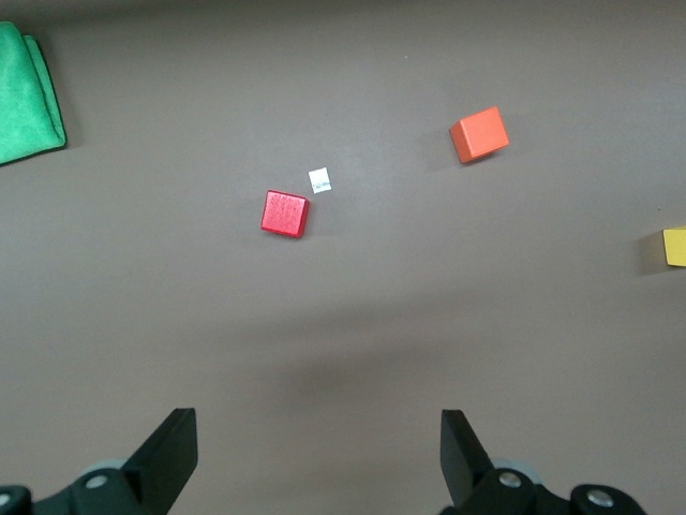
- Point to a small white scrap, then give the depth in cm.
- (319, 180), 55.4 centimeters
